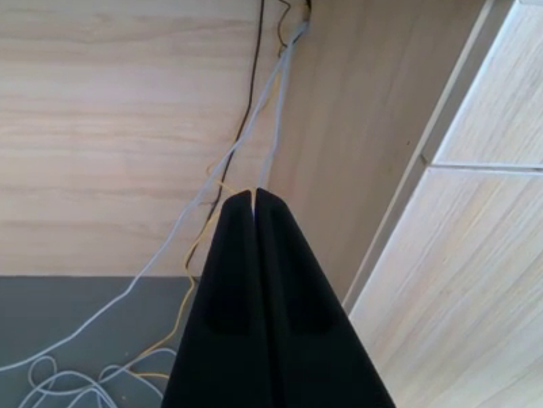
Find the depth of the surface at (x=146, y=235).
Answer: ~102.0 cm
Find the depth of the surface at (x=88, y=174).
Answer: ~88.5 cm
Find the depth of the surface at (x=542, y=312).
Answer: ~53.5 cm
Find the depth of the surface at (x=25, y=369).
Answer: ~92.2 cm
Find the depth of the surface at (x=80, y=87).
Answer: ~75.7 cm
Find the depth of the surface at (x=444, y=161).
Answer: ~35.5 cm
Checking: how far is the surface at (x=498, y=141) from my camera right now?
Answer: ~34.8 cm
